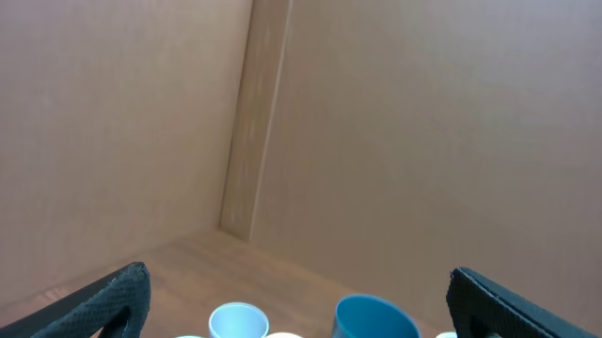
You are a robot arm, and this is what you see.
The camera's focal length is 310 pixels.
L/R of the light blue cup at (237, 319) w.r.t. gripper: Left
L/R of the dark blue cup at (369, 317) w.r.t. gripper: Right
jaw tips to the light blue cup at (237, 319) forward along the approach axis: 221 millimetres
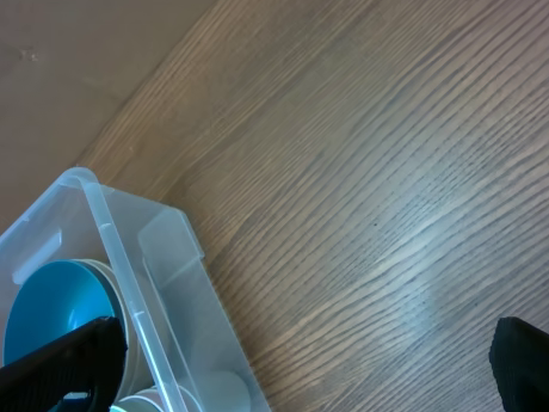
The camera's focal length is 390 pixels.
L/R of the blue bowl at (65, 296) w.r.t. gripper: Left
L/R of the container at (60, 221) w.r.t. gripper: Left
jaw tips to the blue bowl forward along the approach axis: 273 millimetres
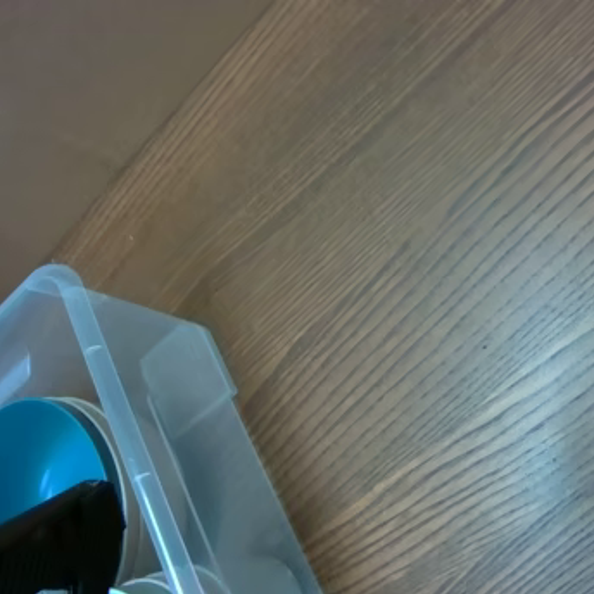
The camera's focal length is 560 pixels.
L/R of the container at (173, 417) w.r.t. gripper: Left
L/R of the blue bowl at (31, 454) w.r.t. gripper: Left
jaw tips to the blue bowl at (31, 454) forward along the approach axis: 272 millimetres
